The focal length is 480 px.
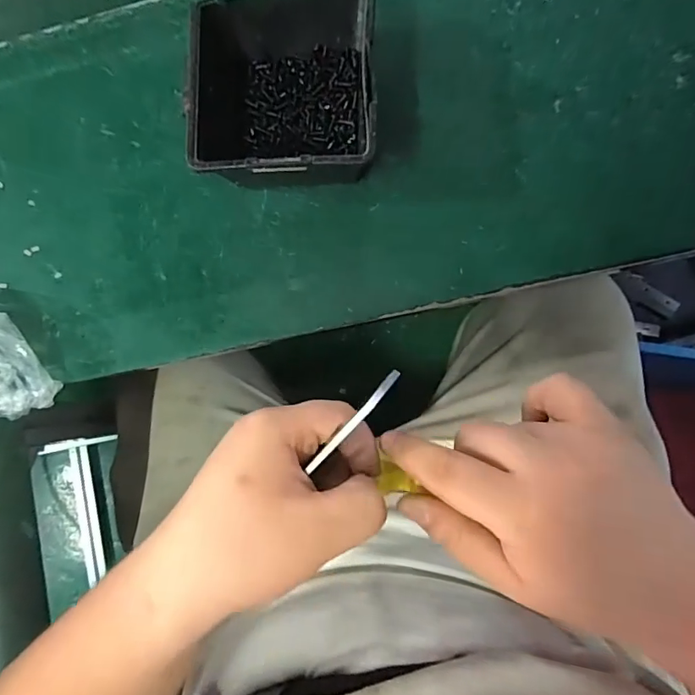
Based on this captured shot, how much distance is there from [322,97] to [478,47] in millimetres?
120

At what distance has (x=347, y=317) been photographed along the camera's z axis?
34.7 cm

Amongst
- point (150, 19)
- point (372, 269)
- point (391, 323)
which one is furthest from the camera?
point (391, 323)

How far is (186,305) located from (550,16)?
0.334 metres

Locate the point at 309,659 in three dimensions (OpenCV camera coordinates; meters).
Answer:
(-0.023, 0.188, 0.286)

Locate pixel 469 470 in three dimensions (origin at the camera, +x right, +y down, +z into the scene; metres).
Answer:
(0.051, 0.052, 0.207)

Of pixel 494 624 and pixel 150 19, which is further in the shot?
pixel 150 19

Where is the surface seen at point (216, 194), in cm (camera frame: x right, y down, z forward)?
(-10.0, -11.6, 36.3)

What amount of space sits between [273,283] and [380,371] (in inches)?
28.91

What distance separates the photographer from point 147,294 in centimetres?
35.5

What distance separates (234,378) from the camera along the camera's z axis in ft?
1.781

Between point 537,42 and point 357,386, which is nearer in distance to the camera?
point 537,42

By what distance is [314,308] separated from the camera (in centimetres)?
34.7

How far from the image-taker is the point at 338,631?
0.287m

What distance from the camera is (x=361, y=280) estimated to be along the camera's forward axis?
34.6 centimetres

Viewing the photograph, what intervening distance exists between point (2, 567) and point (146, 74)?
1.304ft

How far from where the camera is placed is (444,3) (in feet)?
1.202

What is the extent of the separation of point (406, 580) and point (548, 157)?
1.004 ft

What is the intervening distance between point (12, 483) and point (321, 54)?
394 millimetres

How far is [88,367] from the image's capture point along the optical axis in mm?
357

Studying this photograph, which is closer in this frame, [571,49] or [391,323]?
[571,49]

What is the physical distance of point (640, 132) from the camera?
1.155ft

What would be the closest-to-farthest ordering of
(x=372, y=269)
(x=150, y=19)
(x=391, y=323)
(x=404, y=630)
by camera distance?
(x=404, y=630) → (x=372, y=269) → (x=150, y=19) → (x=391, y=323)
